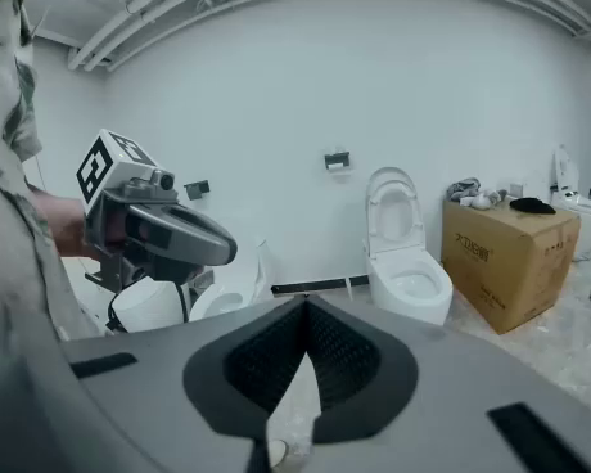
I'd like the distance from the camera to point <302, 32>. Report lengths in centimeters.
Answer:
Roughly 97.2 centimeters from the viewpoint.
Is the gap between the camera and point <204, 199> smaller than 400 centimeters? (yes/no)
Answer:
Yes.
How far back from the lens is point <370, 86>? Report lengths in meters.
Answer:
1.082 meters, roughly.
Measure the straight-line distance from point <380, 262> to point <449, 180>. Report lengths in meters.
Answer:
Around 0.916 meters.
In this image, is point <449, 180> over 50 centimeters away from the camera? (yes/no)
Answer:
Yes.
